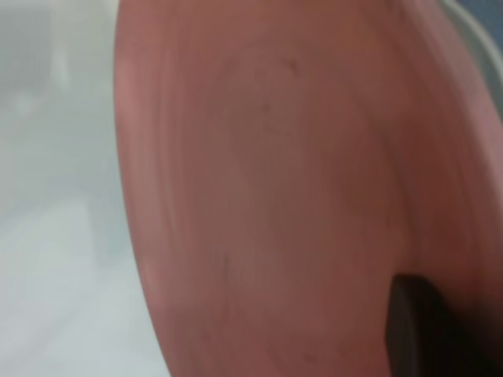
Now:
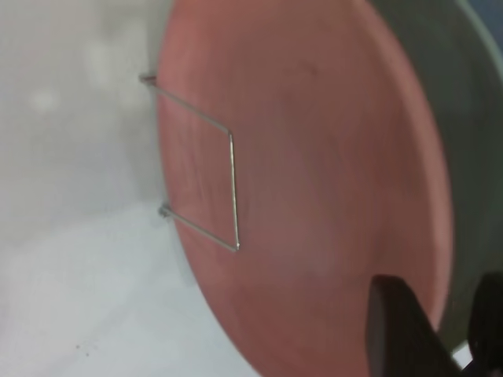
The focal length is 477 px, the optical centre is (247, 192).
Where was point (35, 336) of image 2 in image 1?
[33, 279]
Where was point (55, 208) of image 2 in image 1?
[54, 169]
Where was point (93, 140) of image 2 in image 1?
[88, 113]
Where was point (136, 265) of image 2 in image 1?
[121, 224]
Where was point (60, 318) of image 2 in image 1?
[55, 264]
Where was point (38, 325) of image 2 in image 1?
[37, 269]
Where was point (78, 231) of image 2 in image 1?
[73, 190]
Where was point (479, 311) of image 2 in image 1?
on the gripper
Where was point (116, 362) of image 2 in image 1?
[102, 308]
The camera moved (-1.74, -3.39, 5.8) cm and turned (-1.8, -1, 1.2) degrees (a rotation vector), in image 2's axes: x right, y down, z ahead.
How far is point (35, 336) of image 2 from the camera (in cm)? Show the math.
In image 1: (33, 279)
Lens distortion: small
With the camera's turn undone = (33, 279) rotated by (1.8, 1, -1.2) degrees = (46, 267)
Disparity in y = 267 - 336 = -69 px
Pixels from centre = 267 - 192 = 75 px
Depth = (focal length · move down - pixels from centre · move ahead) / disparity = (477 · (-3.39) - 75 · 5.8) / (-69) = (-1617.03 - 435) / (-69) = -2052.03 / (-69) = 29.7 cm
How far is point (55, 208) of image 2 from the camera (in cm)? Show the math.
In image 1: (54, 169)
Lens distortion: small
With the camera's turn undone = (54, 169) rotated by (1.8, 1, -1.2) degrees = (63, 158)
Disparity in y = 158 - 208 = -50 px
Pixels from centre = 158 - 192 = -34 px
Depth = (focal length · move down - pixels from centre · move ahead) / disparity = (477 · (-3.39) - (-34) · 5.8) / (-50) = (-1617.03 - (-197.2)) / (-50) = -1419.83 / (-50) = 28.4 cm
